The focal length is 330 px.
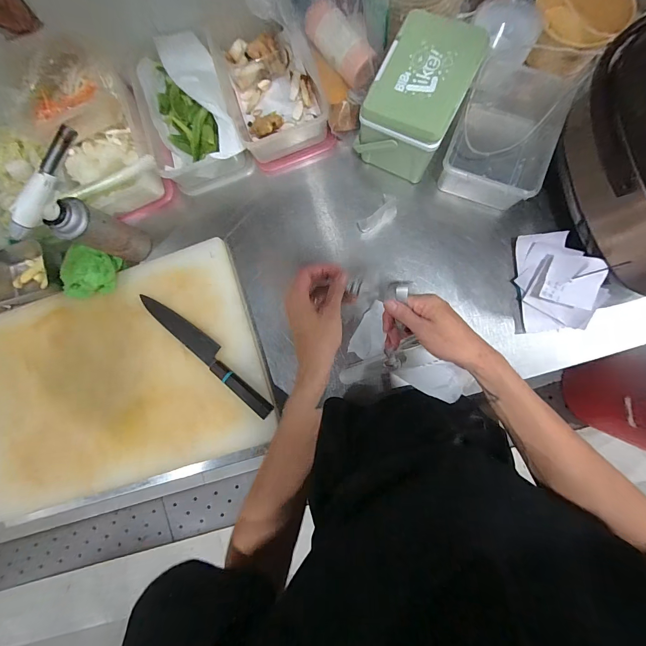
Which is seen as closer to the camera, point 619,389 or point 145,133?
point 145,133

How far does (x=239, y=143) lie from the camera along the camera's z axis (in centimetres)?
56.0

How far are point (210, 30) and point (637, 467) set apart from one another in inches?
73.73

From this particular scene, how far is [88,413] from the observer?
613 mm

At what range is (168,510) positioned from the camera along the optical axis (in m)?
1.435

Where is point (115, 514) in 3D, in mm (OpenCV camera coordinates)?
(-909, 842, 1432)

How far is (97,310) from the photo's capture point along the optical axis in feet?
2.089

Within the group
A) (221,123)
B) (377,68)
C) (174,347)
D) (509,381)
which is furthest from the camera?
(174,347)

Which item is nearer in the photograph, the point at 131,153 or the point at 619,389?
the point at 131,153

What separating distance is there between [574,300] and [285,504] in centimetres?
51.6

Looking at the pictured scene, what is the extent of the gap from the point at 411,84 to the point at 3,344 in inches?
34.95

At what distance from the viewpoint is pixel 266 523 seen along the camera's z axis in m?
0.372

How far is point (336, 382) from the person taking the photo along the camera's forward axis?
0.603 meters

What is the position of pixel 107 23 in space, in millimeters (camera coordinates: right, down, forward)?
(-361, -503, 548)

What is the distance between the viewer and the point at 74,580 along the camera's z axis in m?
1.512

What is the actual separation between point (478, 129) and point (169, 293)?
0.665m

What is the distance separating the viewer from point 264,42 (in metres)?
0.598

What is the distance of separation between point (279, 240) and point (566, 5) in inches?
24.53

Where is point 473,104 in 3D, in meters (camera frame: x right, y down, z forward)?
(0.282, -0.409, 0.611)

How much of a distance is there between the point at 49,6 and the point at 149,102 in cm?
16.8

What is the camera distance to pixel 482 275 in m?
0.599

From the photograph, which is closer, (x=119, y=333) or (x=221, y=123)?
(x=221, y=123)

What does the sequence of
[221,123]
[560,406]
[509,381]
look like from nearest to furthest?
[509,381] → [221,123] → [560,406]
